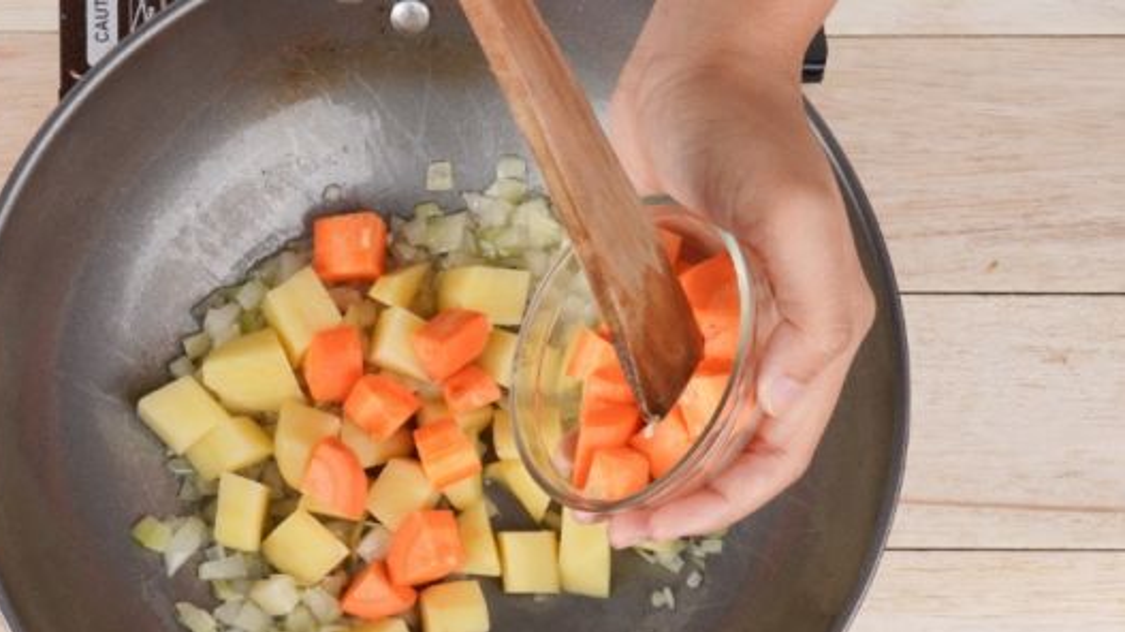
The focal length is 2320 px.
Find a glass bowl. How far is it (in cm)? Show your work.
Position in the image: (564, 396)
Edge pixels: (524, 462), (756, 265)
Apparent size = √((756 − 524)² + (462 − 265)²) = 304 px
Physical size ≈ 8.4 cm
Distance from the camera = focal length × physical size / apparent size = 2320 × 8.4 / 304 = 64.1 cm
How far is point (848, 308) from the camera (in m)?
0.596
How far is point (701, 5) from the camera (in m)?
0.640
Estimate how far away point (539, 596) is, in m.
0.709
